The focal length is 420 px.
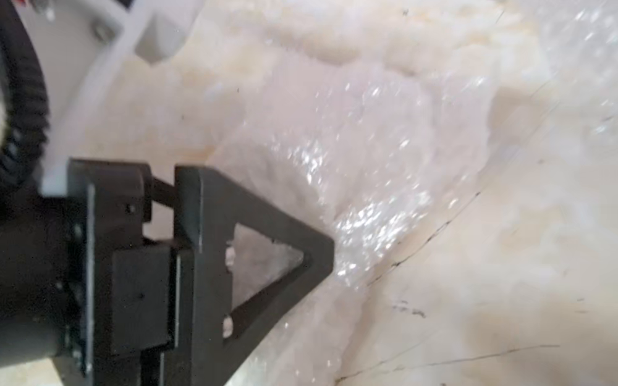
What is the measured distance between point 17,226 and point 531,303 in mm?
202

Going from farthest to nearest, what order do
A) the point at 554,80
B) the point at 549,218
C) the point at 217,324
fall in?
the point at 554,80 → the point at 549,218 → the point at 217,324

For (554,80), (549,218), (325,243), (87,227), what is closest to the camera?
(87,227)

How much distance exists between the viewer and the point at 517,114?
0.234 meters

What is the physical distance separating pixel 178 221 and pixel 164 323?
3.0 cm

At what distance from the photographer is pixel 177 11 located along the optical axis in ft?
0.476

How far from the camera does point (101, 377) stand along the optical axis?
0.349ft

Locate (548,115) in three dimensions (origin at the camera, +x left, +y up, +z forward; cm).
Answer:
(-12.6, 3.8, 22.9)

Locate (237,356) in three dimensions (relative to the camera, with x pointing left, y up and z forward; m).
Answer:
(0.026, -0.054, 0.142)

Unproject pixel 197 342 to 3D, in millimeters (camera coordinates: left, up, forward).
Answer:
(35, -44, 127)

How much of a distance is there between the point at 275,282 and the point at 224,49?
22.3cm

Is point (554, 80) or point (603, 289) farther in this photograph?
point (554, 80)

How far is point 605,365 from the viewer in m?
0.173

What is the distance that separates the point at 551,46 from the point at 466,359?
17.1 cm

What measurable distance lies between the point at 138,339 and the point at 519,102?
0.725ft

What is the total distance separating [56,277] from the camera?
11.7 cm

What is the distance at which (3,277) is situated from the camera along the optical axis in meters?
0.108

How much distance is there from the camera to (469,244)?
0.686 ft

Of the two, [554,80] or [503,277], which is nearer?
[503,277]

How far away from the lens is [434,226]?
0.218m

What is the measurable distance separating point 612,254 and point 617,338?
1.38 inches

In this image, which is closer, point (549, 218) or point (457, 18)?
point (549, 218)

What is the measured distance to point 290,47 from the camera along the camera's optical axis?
1.020ft
